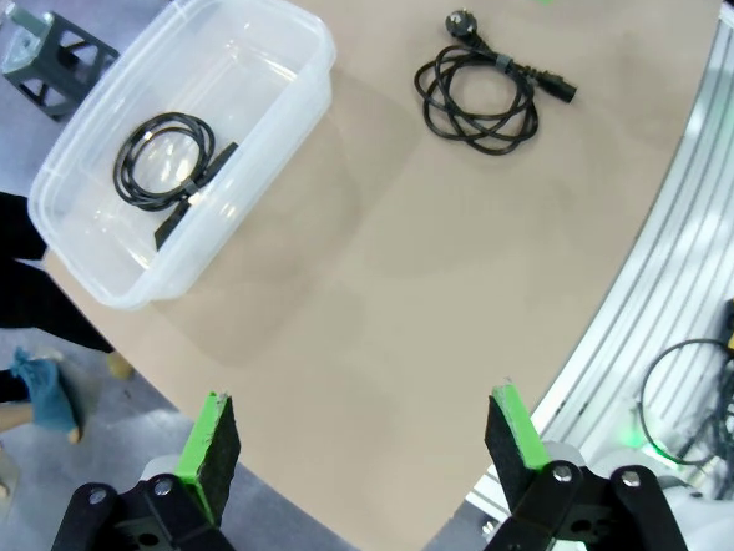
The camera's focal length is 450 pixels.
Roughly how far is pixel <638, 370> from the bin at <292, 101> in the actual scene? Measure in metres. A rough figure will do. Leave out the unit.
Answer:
0.55
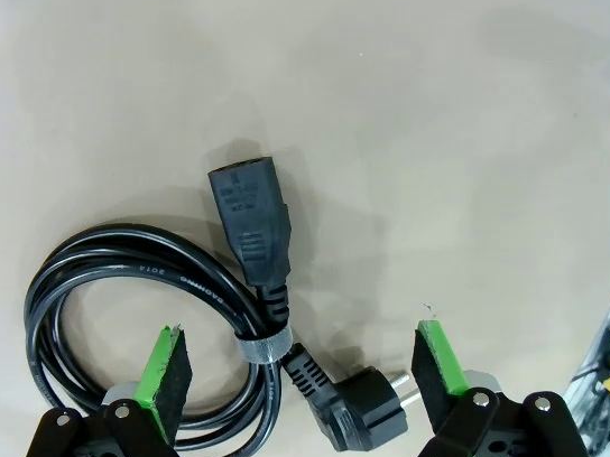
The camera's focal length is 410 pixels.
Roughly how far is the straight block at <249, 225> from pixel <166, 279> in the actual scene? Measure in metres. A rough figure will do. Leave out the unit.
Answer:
0.04
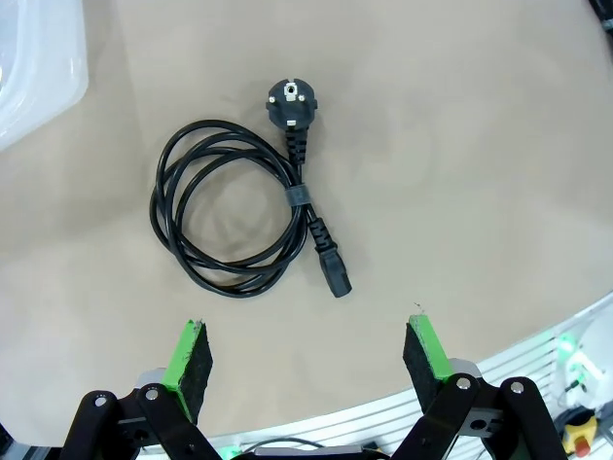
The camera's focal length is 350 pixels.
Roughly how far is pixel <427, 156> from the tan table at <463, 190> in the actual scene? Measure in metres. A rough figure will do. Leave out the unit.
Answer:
0.05
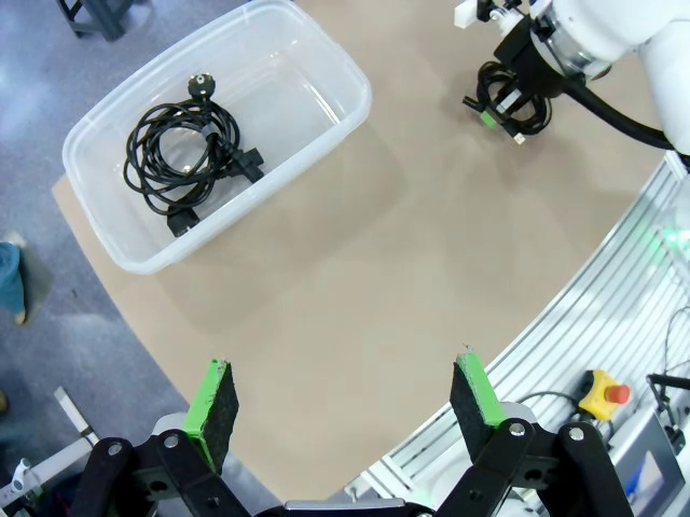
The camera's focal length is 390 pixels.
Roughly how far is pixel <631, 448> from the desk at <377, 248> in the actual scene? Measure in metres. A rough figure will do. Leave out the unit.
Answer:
0.69
